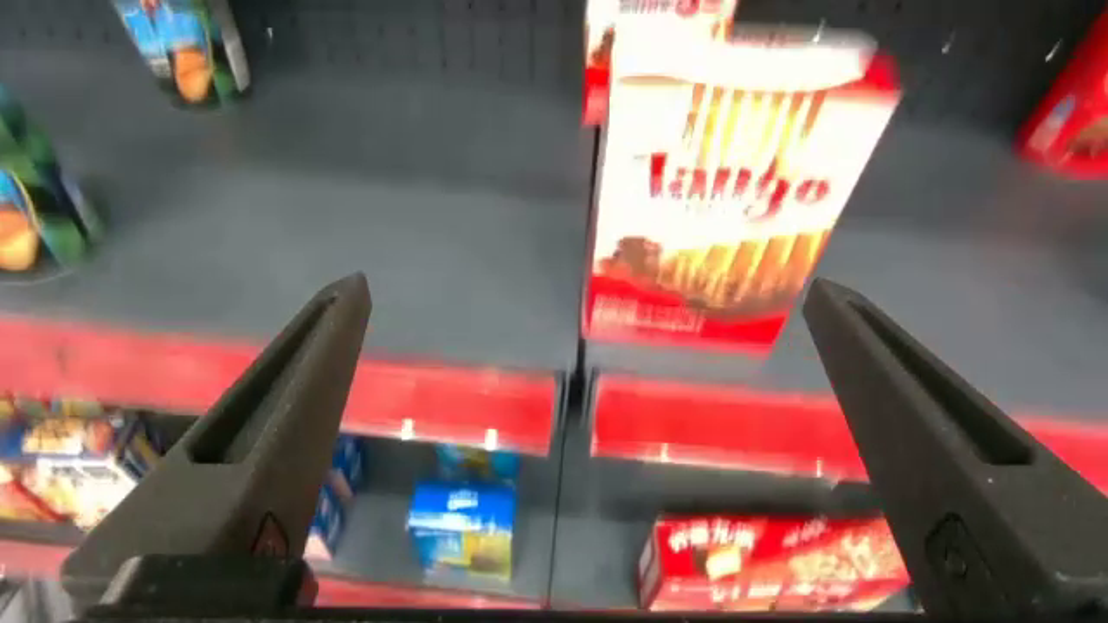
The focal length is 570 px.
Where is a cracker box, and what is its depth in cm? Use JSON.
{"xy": [748, 120], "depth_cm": 19.4}
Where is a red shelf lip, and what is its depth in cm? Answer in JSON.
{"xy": [160, 371], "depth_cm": 29.1}
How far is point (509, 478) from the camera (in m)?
0.65
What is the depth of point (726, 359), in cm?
28.5
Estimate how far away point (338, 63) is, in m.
0.48
